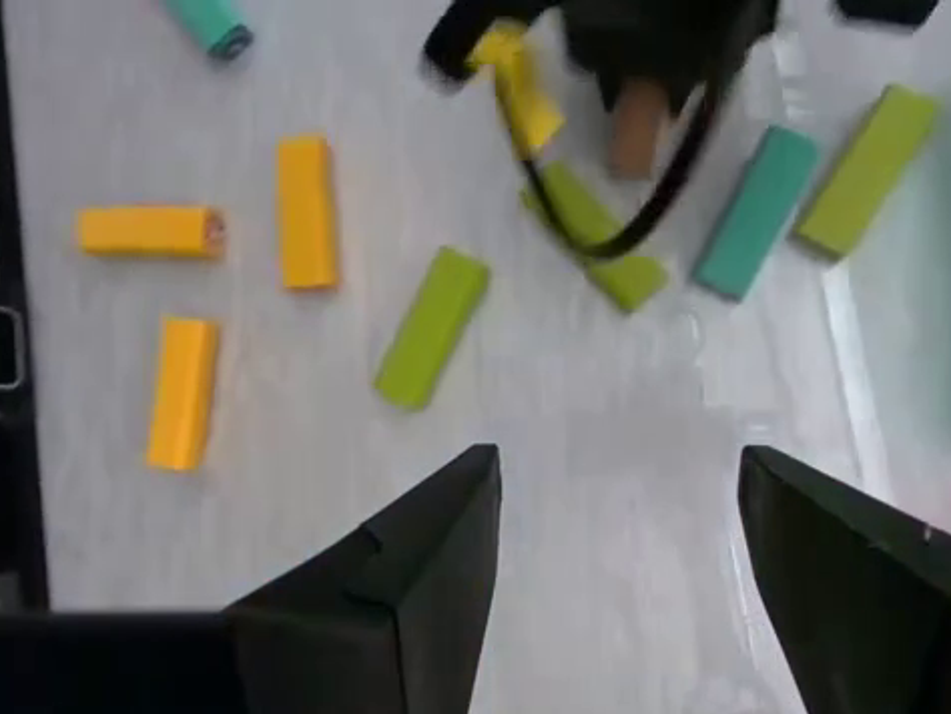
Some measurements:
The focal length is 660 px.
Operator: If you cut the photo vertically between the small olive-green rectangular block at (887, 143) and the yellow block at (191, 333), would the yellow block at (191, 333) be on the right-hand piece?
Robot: no
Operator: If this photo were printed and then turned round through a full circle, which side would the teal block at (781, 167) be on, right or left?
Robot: right
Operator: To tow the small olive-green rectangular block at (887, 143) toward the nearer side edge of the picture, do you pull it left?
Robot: no
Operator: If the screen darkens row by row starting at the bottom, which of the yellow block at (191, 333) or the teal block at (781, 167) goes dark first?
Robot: the yellow block
